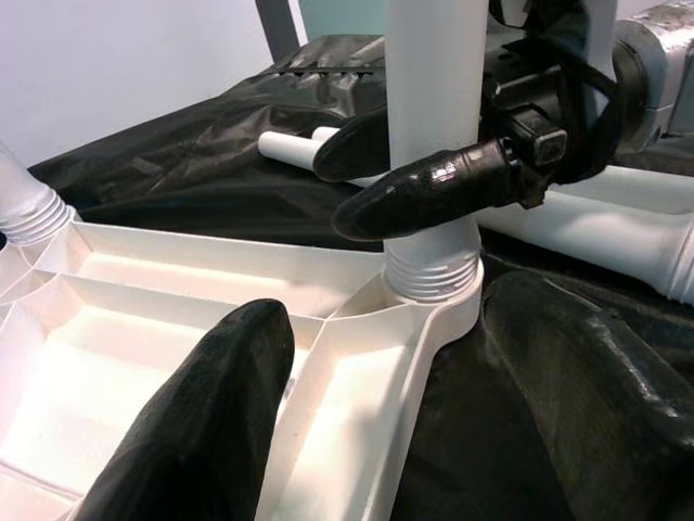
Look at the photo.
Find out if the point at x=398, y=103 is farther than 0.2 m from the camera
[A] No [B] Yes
[A] No
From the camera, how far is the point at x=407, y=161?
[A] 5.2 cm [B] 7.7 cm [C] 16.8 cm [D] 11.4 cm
[C] 16.8 cm
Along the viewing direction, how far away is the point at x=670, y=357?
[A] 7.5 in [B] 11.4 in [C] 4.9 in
[A] 7.5 in
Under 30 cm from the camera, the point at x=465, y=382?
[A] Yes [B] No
[A] Yes
